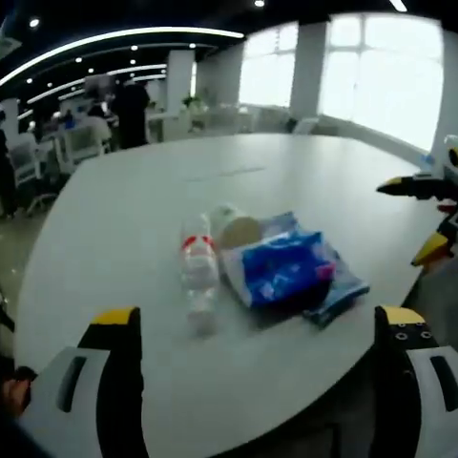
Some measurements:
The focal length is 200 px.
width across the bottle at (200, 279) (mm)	45
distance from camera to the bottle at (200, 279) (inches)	9
